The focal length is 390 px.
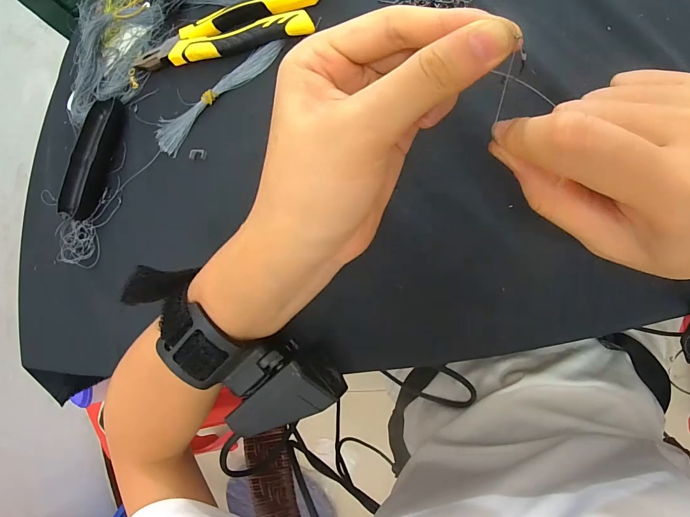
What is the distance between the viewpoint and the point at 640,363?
0.296 m

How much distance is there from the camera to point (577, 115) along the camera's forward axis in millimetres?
79

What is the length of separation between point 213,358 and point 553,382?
27.3 cm

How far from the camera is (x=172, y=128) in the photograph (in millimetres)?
276

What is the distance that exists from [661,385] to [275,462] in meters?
0.383

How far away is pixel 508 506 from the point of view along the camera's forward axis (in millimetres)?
185

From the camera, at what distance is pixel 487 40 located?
0.099 meters

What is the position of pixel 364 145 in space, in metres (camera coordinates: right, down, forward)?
(0.005, -0.033, 0.112)

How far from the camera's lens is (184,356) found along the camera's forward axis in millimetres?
160

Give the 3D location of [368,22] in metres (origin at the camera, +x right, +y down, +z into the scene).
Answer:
(0.004, -0.082, 0.118)

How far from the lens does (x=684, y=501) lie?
128mm

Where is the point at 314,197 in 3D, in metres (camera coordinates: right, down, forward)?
(-0.010, -0.019, 0.123)

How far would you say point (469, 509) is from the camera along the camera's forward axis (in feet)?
0.643

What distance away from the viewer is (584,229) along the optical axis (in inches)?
4.58
